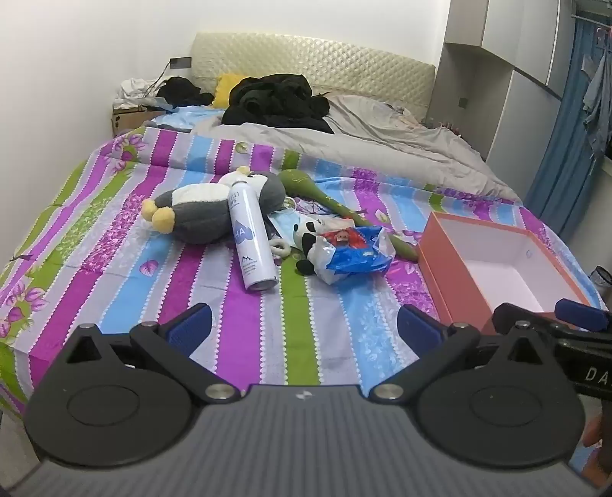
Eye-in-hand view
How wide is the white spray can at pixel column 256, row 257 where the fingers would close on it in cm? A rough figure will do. About 6 cm, judging by the image.
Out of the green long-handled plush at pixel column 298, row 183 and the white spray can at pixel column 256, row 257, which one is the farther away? The green long-handled plush lies farther out.
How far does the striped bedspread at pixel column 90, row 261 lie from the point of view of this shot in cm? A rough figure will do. Close to 49 cm.
